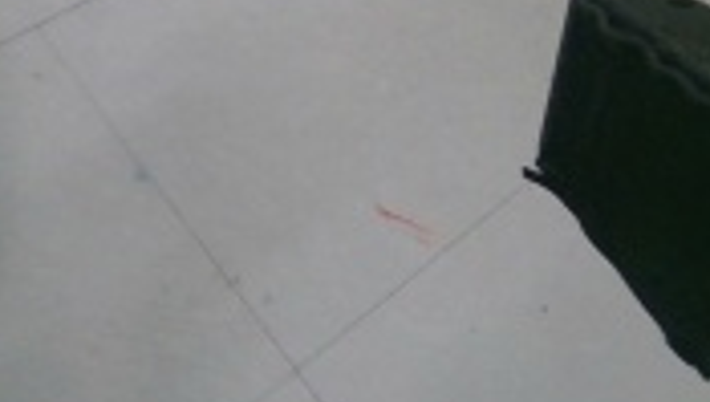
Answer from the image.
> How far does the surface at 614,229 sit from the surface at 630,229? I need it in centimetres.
0.3 centimetres.
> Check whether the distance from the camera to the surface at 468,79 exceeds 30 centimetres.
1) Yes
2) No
2
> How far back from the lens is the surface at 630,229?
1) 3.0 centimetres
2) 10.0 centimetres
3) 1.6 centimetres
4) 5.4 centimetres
2
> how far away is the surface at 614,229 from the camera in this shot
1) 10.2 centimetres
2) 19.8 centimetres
1
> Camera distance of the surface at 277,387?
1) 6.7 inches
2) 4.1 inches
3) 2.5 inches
1
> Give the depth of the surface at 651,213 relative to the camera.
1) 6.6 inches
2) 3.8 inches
2
